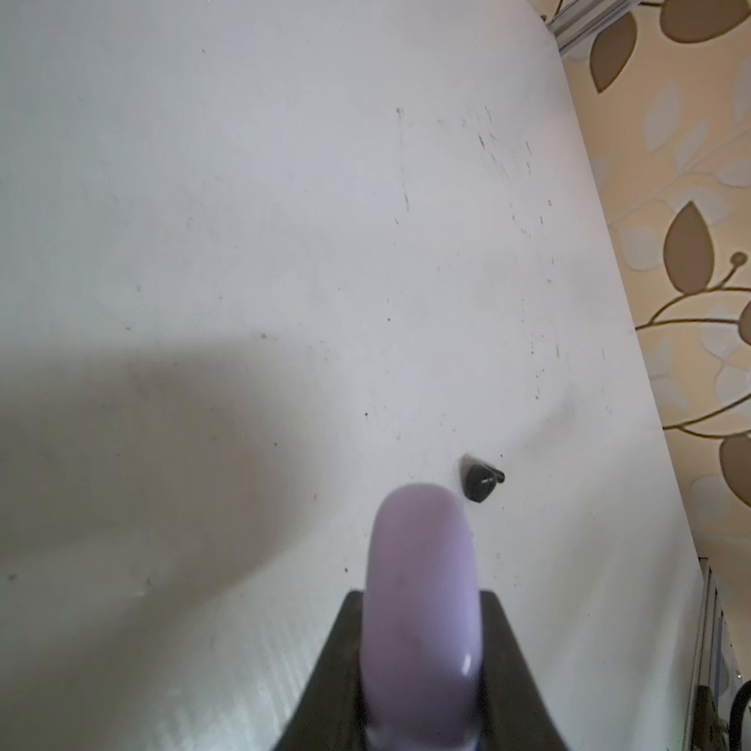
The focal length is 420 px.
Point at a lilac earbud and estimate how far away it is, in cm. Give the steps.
Location: (420, 624)
Endpoints: (362, 619), (481, 619)
Apparent size = 481 - 362 = 119 px
True size ~ 1.9 cm
Depth = focal length * true size / apparent size = 420 * 1.9 / 119 = 6.7 cm
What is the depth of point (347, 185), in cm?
18.3
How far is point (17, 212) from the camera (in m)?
0.095
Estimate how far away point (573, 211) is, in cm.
44.7
